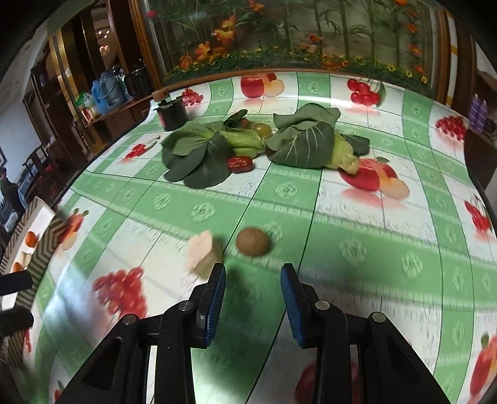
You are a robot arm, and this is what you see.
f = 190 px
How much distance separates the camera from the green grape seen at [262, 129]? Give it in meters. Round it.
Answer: around 0.23 m
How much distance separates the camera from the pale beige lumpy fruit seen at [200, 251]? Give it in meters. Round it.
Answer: around 0.13 m
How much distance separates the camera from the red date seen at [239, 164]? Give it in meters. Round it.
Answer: around 0.20 m
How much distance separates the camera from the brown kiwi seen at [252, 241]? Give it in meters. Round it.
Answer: around 0.13 m
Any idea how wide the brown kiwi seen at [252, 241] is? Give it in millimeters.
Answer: around 24 mm
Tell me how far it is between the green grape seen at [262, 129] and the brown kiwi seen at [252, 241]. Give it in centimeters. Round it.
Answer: around 17 cm
